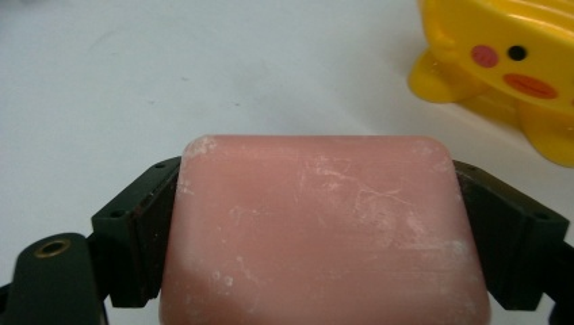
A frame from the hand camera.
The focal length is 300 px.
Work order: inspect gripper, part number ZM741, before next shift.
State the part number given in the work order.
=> Part number ZM741
How far back from the lens is the point at (386, 198) (millimetres)?
=> 70 millimetres.
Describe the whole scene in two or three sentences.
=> A scuffed pink block with rounded corners sits between two black gripper jaws at the bottom of the view. Behind it is a plain, pale surface. Part of a shiny yellow object with a cartoon-like face is visible at the upper right.
does the point at (175, 302) exceed 30 millimetres in distance from the camera
=> Yes.
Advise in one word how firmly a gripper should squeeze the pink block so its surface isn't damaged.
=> Gently
Distance from the point at (386, 198) to the point at (502, 169) (millimetres)?
=> 93 millimetres.
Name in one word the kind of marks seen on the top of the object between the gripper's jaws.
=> Scratches
How far apart, point to point, are the point at (175, 302) and the pink soap @ (325, 224) (millimetres)?
=> 36 millimetres.
